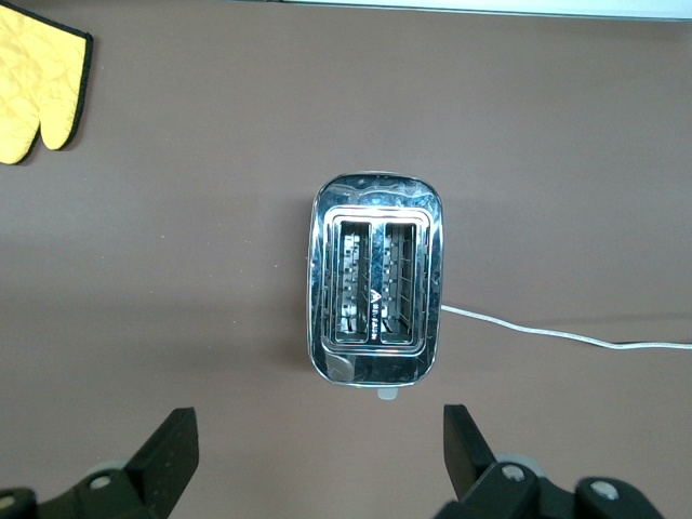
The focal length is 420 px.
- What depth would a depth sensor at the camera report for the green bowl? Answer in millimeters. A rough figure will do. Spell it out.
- no green bowl in view
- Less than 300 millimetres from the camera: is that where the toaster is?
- no
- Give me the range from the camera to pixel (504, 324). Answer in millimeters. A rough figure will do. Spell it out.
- six hundred seventy millimetres
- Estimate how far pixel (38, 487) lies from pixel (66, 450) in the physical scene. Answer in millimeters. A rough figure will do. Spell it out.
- seventy-four millimetres
